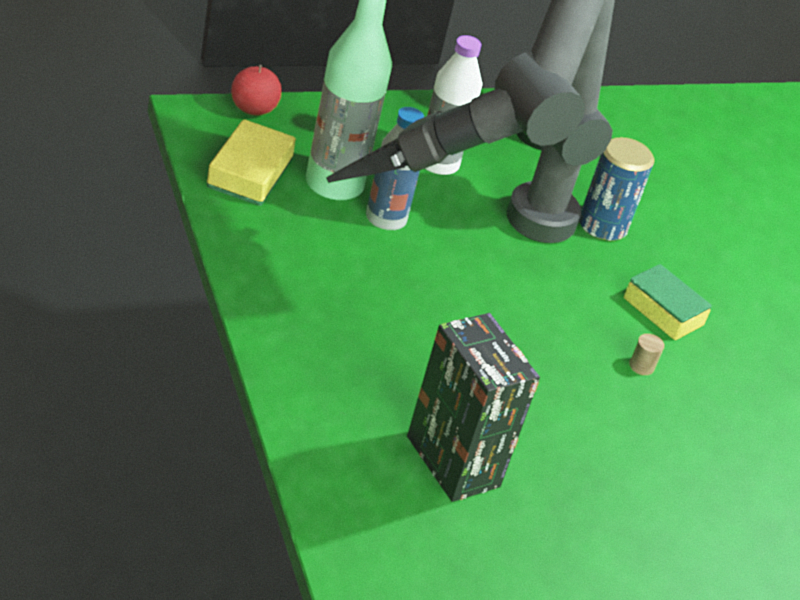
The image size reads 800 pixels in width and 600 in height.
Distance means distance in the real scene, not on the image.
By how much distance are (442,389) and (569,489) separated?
0.634 ft

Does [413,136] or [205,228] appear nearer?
[413,136]

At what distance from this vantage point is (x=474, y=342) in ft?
4.941

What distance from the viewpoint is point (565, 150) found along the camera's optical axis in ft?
5.981

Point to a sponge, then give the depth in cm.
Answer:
(251,162), 187.2 cm

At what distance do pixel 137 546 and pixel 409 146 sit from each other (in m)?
1.111

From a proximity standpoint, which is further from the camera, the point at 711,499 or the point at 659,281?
the point at 659,281

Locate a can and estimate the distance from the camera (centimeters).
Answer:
(616,189), 189.5 centimeters

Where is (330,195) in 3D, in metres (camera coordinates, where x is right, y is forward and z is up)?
(-0.087, 1.905, 0.131)

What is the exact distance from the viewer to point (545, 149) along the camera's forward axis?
6.128ft

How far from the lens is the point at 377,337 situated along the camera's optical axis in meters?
1.733

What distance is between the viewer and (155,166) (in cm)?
324.6

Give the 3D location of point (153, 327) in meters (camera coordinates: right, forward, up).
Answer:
(-0.469, 2.880, -0.052)

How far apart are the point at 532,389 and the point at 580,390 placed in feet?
0.816

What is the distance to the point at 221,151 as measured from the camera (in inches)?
73.88

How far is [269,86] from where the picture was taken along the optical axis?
1972 millimetres

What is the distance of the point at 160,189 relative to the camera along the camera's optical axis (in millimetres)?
3191

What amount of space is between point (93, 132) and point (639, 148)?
1.700 metres

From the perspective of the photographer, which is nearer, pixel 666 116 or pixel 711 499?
pixel 711 499
